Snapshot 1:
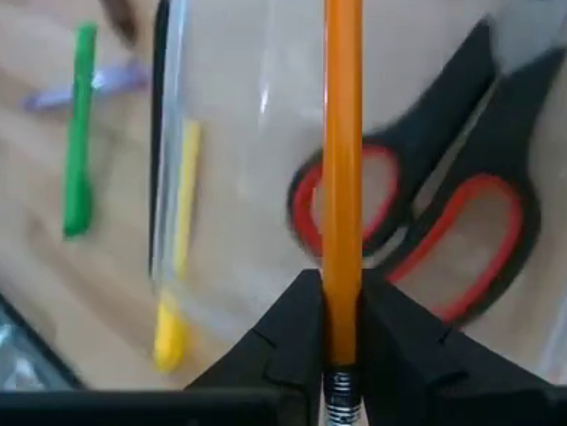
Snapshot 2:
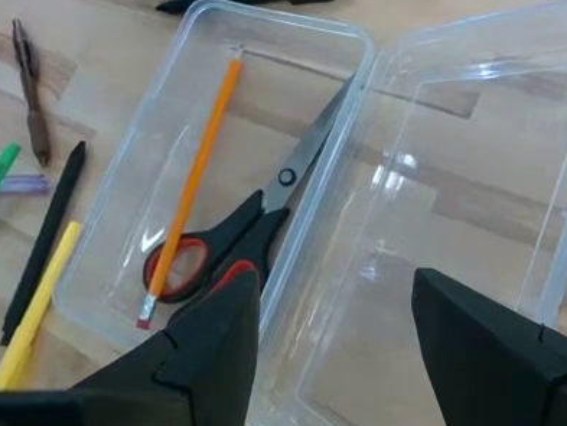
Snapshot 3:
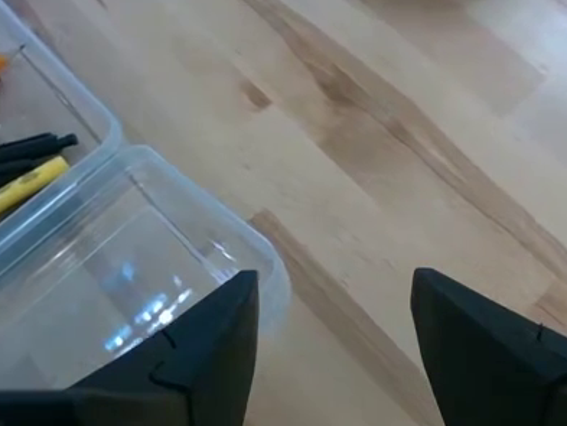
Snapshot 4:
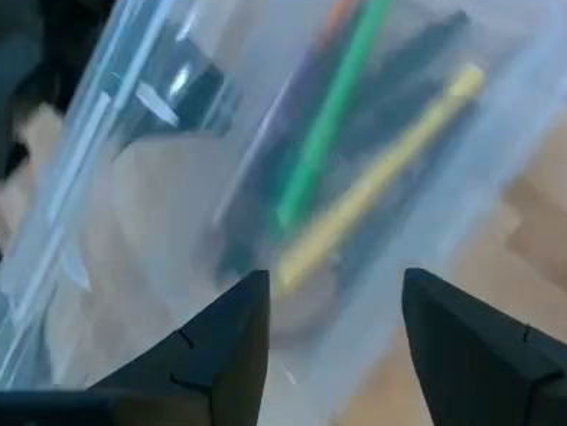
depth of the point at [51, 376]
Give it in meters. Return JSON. {"result_m": 0.380}
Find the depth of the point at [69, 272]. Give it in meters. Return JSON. {"result_m": 0.378}
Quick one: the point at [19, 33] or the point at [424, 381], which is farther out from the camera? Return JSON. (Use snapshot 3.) {"result": "point at [19, 33]"}
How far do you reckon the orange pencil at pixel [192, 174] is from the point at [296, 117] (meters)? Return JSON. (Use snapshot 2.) {"result_m": 0.073}
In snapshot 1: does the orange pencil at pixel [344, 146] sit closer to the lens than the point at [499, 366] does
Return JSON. {"result": false}
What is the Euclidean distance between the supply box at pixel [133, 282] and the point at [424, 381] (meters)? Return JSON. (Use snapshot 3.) {"result_m": 0.148}
